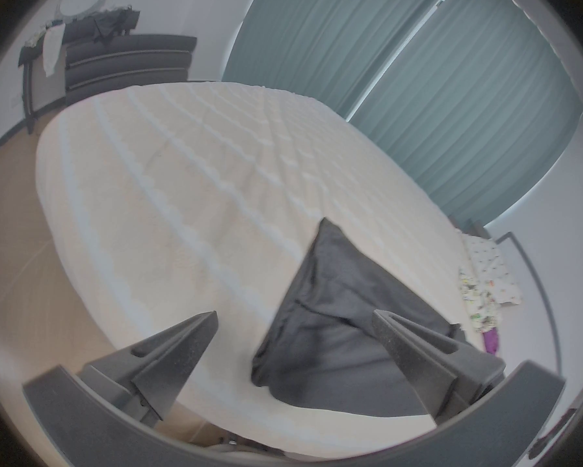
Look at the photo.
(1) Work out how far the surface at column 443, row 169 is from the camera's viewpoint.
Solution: 45.3 inches
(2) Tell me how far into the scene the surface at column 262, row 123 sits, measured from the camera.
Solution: 14.0 inches
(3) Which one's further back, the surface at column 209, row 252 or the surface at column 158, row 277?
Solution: the surface at column 209, row 252
